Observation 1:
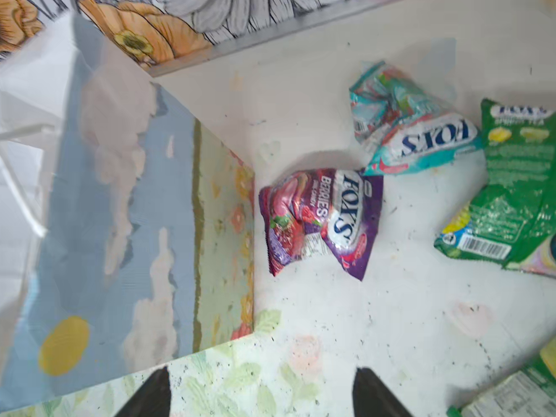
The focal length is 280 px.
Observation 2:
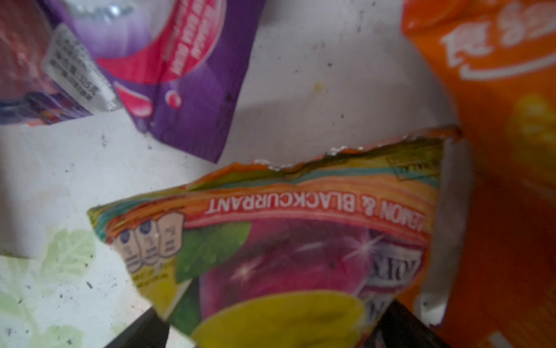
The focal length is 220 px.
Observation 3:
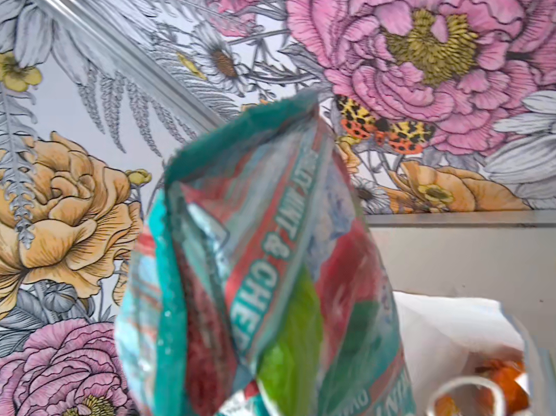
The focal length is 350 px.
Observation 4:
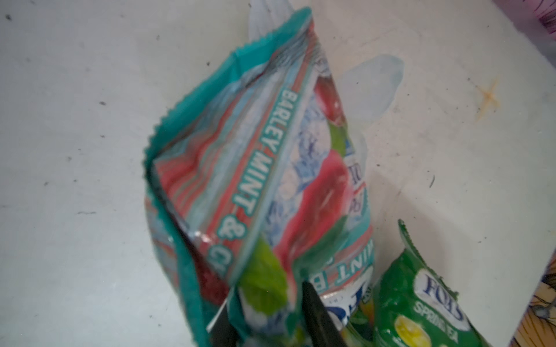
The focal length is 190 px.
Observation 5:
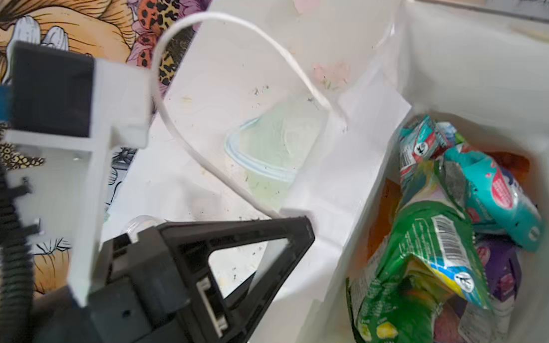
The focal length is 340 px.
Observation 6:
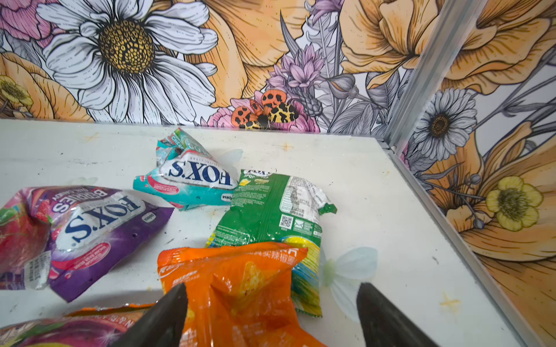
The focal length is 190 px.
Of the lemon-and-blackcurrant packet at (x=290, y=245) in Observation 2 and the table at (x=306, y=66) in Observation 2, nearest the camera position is the lemon-and-blackcurrant packet.
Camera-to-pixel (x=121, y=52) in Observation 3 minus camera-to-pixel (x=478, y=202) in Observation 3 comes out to ten centimetres.
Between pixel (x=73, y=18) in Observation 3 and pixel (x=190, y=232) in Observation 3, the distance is seventy-four centimetres.
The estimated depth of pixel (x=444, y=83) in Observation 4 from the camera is fourteen centimetres.
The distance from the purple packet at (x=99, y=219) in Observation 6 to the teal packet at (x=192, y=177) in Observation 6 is nine centimetres.
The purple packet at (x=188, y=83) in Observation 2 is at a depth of six centimetres.
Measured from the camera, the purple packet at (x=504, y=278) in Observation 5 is twenty-three centimetres away.
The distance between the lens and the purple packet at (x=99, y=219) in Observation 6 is eighteen centimetres.
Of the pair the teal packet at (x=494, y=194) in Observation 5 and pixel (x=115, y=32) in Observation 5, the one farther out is pixel (x=115, y=32) in Observation 5.
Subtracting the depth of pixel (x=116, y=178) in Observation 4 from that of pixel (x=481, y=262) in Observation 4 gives nine centimetres.
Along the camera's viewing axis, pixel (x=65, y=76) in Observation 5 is fourteen centimetres out.
